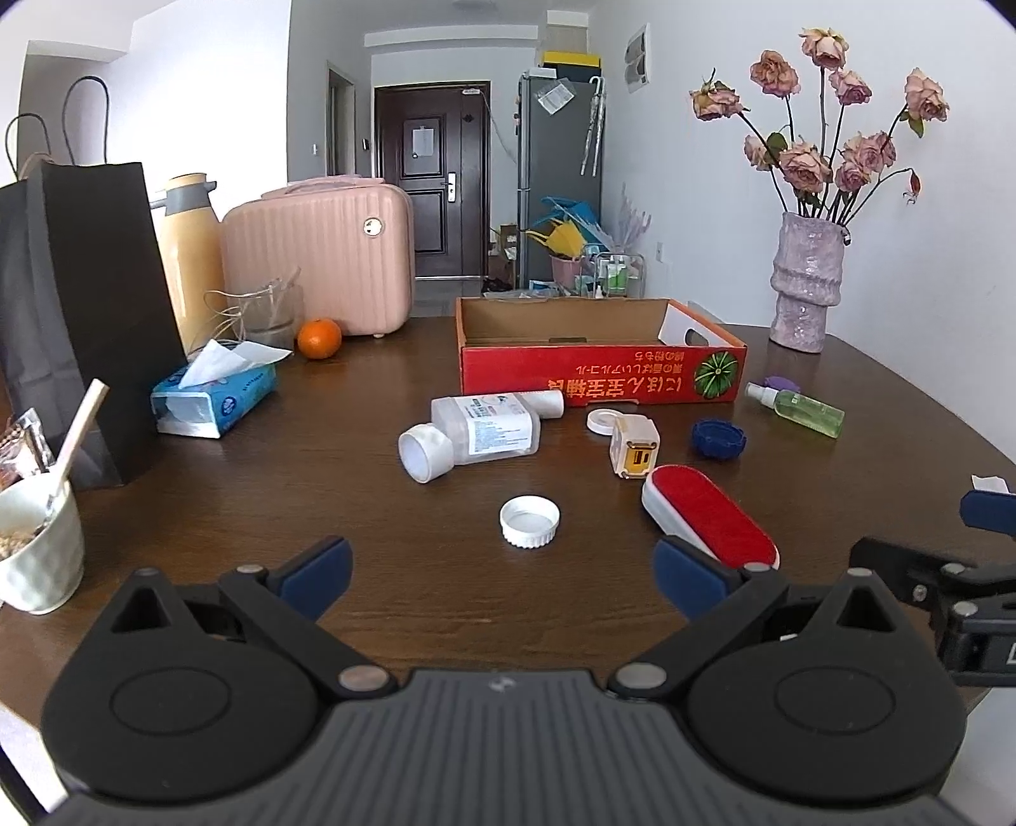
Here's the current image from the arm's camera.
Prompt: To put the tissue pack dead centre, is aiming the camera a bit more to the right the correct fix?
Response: no

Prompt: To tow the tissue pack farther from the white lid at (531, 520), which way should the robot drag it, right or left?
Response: left

